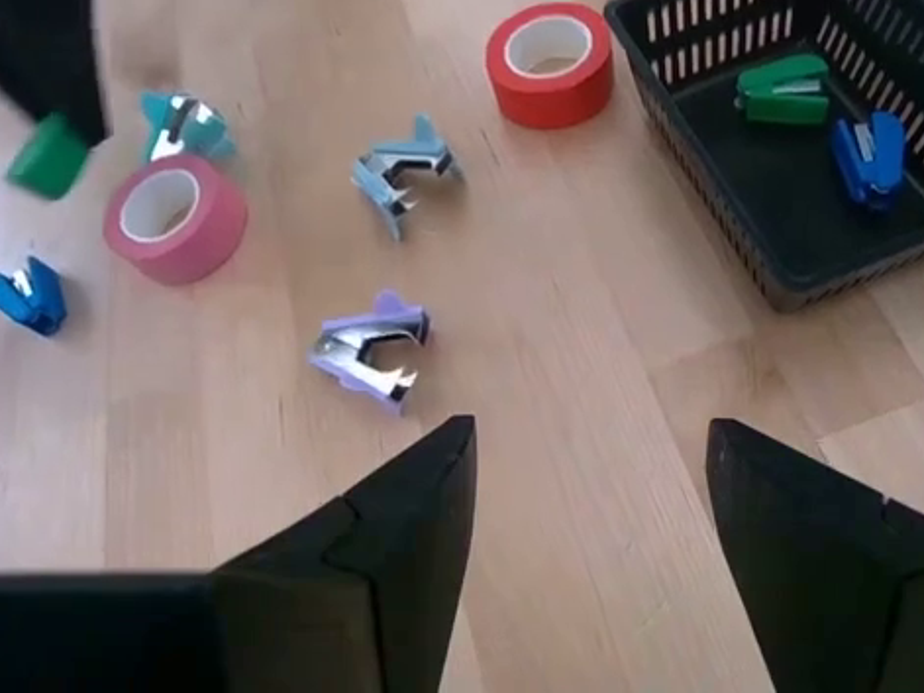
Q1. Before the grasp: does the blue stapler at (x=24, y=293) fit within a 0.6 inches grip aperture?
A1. No

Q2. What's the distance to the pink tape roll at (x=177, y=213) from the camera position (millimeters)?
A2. That's 322 millimeters.

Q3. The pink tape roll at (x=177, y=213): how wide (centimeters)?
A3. The pink tape roll at (x=177, y=213): about 6.4 centimeters.

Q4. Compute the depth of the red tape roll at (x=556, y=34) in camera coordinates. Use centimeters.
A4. Around 32.2 centimeters.

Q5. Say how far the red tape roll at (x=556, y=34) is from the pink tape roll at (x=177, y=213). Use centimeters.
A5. Roughly 21.2 centimeters.

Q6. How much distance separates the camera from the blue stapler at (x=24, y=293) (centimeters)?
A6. Approximately 30.9 centimeters.

